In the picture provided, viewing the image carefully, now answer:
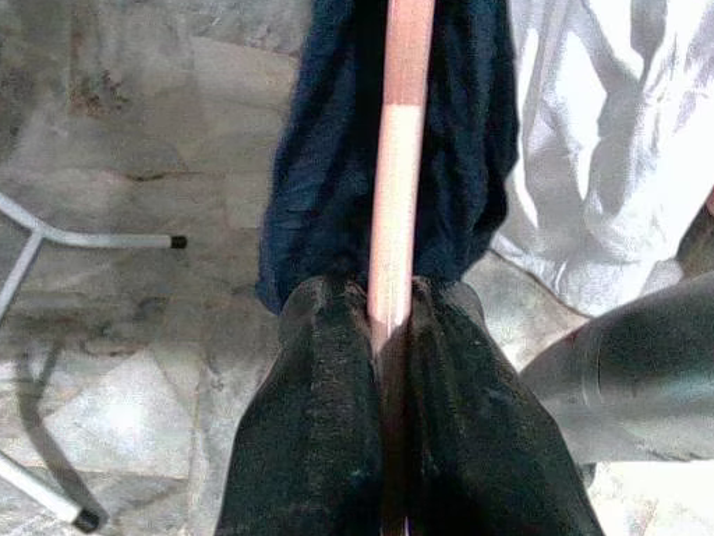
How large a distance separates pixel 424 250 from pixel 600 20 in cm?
65.1

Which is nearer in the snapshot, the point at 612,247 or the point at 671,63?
the point at 671,63

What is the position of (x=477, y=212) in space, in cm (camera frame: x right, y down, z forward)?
(2.2, -1.0, 10.4)

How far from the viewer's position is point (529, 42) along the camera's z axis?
0.748m

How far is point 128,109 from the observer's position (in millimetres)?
1258

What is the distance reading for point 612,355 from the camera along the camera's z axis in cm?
32.8

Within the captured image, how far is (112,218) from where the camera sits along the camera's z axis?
3.507ft

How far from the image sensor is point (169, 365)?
899mm

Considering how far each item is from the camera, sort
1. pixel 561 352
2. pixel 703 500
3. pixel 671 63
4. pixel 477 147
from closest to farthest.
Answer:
pixel 477 147, pixel 561 352, pixel 671 63, pixel 703 500

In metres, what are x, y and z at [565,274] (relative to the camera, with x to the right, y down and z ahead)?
(0.367, 0.011, 1.015)

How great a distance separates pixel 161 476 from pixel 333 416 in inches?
33.34

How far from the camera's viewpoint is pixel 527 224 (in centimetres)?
93.2

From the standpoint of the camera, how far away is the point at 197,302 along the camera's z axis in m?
0.964

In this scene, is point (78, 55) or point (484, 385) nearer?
point (484, 385)

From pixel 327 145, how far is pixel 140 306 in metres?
0.932

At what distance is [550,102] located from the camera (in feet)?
2.540

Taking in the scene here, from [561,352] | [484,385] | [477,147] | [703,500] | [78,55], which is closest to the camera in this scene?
[484,385]

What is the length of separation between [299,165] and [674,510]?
36.06 inches

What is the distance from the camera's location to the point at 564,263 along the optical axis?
3.348 feet

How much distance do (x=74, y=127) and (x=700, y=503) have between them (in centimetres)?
133.8

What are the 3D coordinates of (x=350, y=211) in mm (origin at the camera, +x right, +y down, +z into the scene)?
(-1, -10, 103)

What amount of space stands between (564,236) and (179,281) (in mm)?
653

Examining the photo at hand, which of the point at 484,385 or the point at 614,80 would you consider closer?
the point at 484,385
